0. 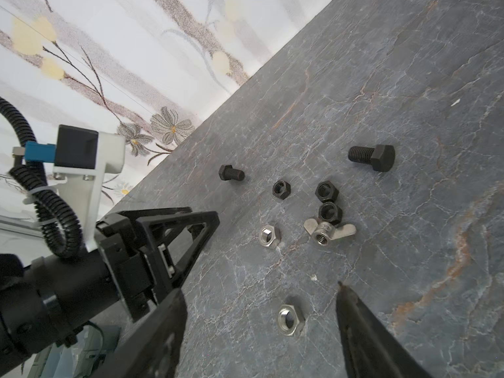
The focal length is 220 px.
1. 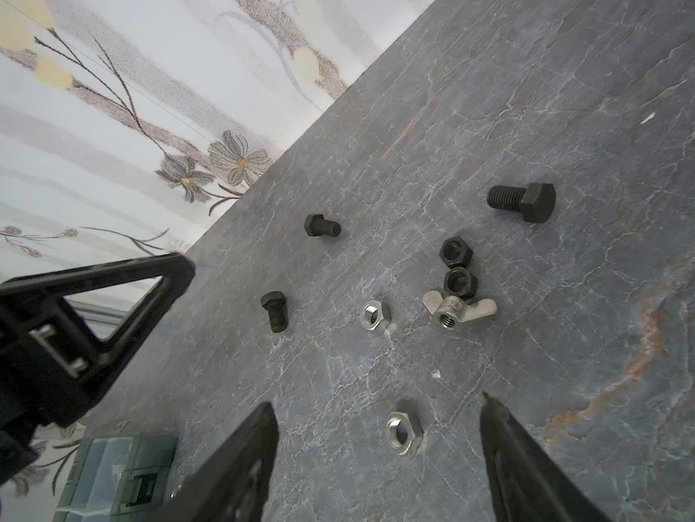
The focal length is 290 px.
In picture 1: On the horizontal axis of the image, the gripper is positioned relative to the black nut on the left.
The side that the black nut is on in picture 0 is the right.
